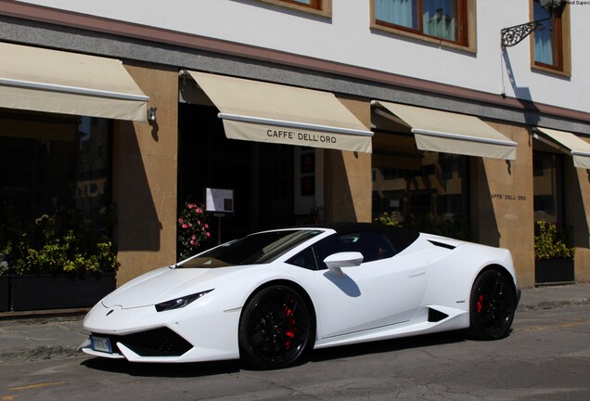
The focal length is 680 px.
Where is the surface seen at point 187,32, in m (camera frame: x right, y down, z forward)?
(-1.72, -2.69, 10.86)

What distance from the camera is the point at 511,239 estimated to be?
15273mm

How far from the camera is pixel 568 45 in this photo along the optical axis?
56.5ft

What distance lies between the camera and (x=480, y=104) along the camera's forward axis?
48.8 ft

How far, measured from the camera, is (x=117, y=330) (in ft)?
19.0

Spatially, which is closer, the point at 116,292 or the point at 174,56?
the point at 116,292

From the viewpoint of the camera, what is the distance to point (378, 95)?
1312 centimetres

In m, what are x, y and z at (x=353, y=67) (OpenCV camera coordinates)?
(1.12, -2.52, 12.82)

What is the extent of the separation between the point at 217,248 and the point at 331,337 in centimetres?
189

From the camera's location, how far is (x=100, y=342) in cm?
603

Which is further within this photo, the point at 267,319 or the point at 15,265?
the point at 15,265

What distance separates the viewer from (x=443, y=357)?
6812mm

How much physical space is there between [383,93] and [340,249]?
6.85 meters

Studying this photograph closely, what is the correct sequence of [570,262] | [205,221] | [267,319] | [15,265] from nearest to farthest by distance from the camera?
[267,319], [15,265], [205,221], [570,262]

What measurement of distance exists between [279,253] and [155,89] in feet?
15.9

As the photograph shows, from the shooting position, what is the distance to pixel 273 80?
38.3 ft

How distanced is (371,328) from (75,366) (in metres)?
2.96

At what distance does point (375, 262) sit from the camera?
704 cm

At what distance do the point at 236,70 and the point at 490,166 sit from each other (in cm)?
673

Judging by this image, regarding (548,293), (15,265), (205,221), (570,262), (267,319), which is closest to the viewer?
(267,319)

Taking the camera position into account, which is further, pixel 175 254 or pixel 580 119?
pixel 580 119

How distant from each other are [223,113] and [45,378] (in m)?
4.63

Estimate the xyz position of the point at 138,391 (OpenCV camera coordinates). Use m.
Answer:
(-1.25, 1.53, 5.43)
